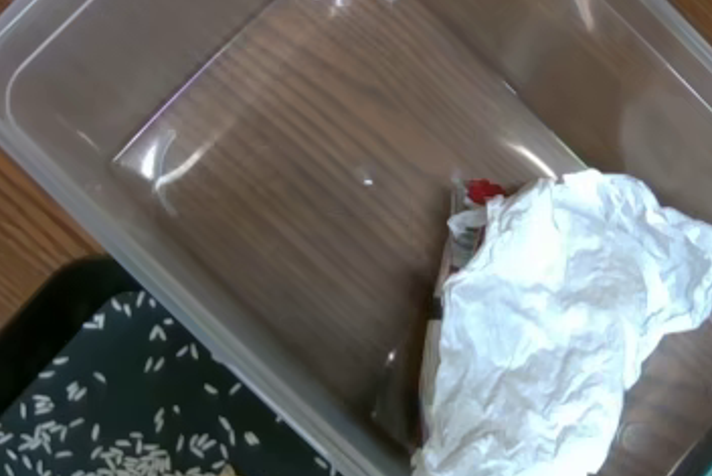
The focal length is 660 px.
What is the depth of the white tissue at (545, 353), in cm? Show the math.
Physical size ≈ 7.9 cm
Edges: (443, 300), (624, 395)
Size in pixels = sqrt((624 - 443)^2 + (395 - 300)^2) = 204 px
Distance = focal length * physical size / size in pixels = 660 * 7.9 / 204 = 25.6 cm
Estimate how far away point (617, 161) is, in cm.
30.7
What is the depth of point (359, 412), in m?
0.300
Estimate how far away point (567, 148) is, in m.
0.317
